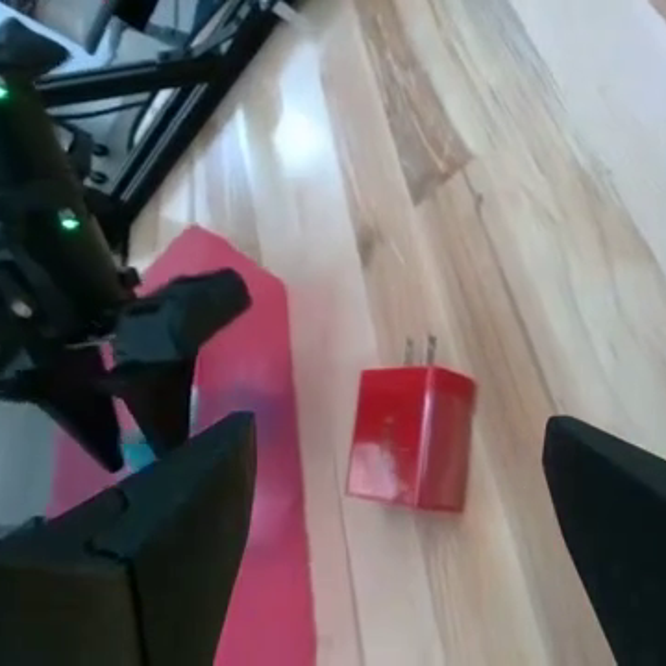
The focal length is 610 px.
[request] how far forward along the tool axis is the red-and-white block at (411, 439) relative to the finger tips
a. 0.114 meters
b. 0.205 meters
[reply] a
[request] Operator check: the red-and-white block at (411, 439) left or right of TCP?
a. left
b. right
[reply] b
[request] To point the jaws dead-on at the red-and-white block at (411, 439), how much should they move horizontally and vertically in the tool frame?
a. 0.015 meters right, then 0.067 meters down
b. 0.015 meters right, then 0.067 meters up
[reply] a
